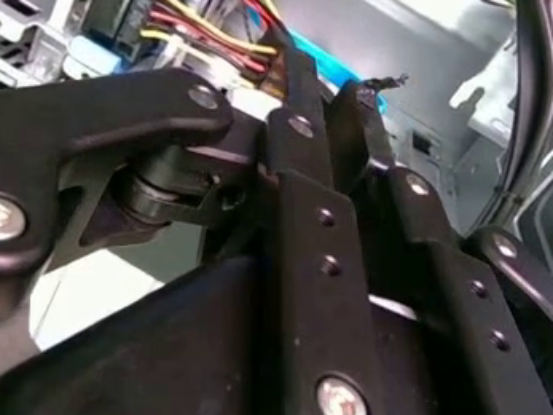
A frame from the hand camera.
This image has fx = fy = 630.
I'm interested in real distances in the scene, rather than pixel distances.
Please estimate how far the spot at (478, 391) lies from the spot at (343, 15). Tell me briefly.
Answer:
About 29.5 centimetres.
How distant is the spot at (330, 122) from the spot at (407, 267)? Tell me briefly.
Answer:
Straight line: 5.6 centimetres.
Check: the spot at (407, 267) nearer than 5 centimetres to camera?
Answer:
no
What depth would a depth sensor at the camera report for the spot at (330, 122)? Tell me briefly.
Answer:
It's 15.0 centimetres away.
